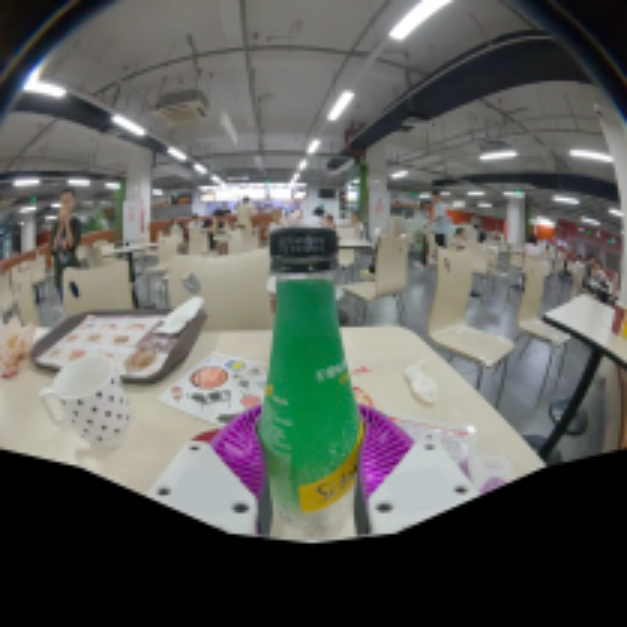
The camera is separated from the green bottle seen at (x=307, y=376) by 9.4 cm.
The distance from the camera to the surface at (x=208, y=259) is 68.4 cm.
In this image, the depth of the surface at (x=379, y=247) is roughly 163.7 cm.
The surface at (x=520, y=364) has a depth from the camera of 171.9 cm.
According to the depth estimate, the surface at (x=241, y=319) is 71.5 cm from the camera.
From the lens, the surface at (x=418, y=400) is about 31.9 cm away.
